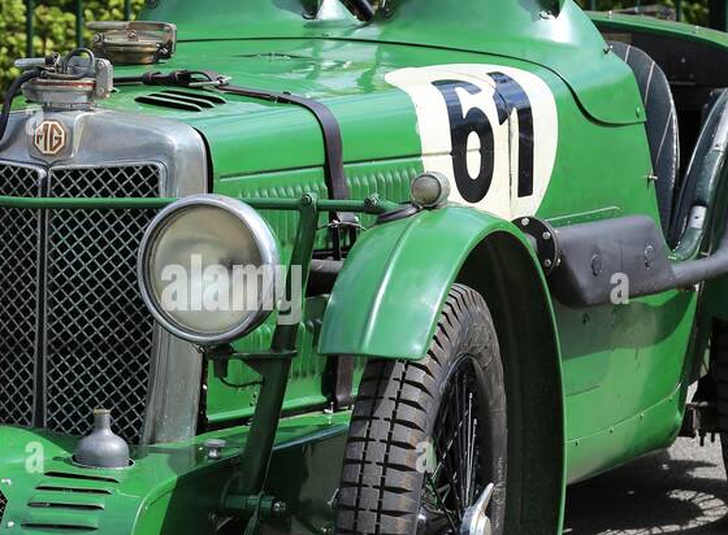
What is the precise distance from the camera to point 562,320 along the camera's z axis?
16.3ft

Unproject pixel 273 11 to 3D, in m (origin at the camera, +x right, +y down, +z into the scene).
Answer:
(-0.22, -0.61, 5.51)

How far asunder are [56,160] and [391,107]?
80 cm

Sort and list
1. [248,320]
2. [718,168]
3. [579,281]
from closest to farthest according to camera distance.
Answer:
[248,320] < [579,281] < [718,168]

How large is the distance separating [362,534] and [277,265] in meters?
0.49

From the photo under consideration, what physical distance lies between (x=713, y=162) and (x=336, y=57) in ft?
3.74

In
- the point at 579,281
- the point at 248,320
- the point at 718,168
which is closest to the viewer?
the point at 248,320

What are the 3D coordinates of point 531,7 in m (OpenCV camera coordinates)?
(0.39, -0.61, 5.43)

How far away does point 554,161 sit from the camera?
5083 mm

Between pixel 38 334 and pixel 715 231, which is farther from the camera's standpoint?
pixel 715 231

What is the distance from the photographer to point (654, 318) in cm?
542

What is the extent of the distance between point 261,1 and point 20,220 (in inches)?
55.9

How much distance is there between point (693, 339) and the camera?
5722mm

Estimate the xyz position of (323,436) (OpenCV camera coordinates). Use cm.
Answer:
(-8, 32, 431)

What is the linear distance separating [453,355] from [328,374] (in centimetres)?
59

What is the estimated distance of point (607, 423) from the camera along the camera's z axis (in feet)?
17.3

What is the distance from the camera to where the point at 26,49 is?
1045cm

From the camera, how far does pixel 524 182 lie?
4980 millimetres

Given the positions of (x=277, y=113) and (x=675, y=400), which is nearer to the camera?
(x=277, y=113)

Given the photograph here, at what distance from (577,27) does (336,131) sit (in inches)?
45.3

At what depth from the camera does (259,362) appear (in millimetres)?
4137

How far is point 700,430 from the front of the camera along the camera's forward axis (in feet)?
19.4

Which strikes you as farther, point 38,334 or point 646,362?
point 646,362
